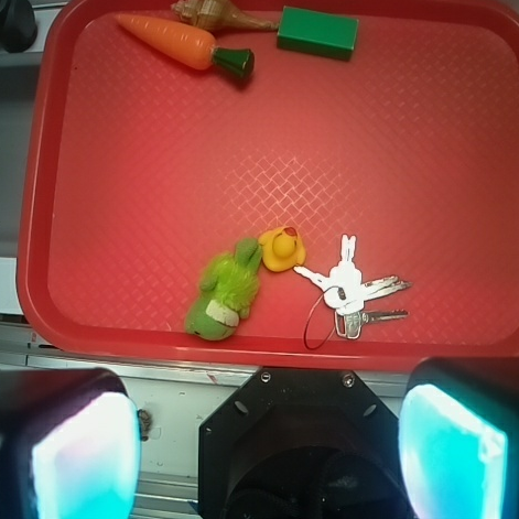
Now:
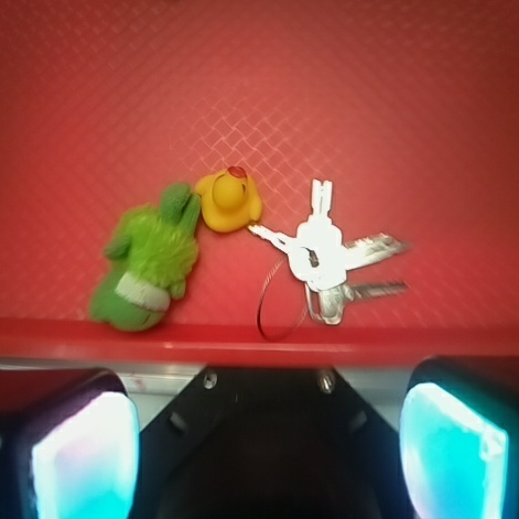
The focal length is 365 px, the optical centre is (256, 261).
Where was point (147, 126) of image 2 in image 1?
[221, 190]
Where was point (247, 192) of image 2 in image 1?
[297, 245]
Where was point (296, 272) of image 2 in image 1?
[328, 302]
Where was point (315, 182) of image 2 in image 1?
[344, 237]
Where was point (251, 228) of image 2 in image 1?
[296, 269]
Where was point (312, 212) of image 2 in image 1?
[341, 259]
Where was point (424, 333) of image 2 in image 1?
[420, 349]
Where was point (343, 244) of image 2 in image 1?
[362, 282]
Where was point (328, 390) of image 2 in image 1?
[349, 385]
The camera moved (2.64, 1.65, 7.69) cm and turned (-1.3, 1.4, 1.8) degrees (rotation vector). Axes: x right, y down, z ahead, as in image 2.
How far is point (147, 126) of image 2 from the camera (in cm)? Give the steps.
Match in image 1: (221, 190)
Lens distortion: small
Corrected for the turn = (221, 190) rotated by (1.3, -1.4, -1.8) degrees = (209, 182)
Shift in x = 209 - 147 = 62 px
Pixels from centre = 209 - 256 = -47 px
Depth = (focal length * move right - pixels from centre * move ahead) / shift = (365 * 2.64 - (-47) * 7.69) / 62 = (963.6 - (-361.43)) / 62 = 1325.03 / 62 = 21.4 cm
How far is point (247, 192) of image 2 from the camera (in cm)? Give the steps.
Match in image 1: (297, 245)
Lens distortion: small
Corrected for the turn = (297, 245) rotated by (1.3, -1.4, -1.8) degrees = (287, 236)
Shift in y = 236 - 192 = 44 px
Pixels from centre = 236 - 261 = -25 px
Depth = (focal length * move down - pixels from centre * move ahead) / shift = (365 * 1.65 - (-25) * 7.69) / 44 = (602.25 - (-192.25)) / 44 = 794.5 / 44 = 18.1 cm
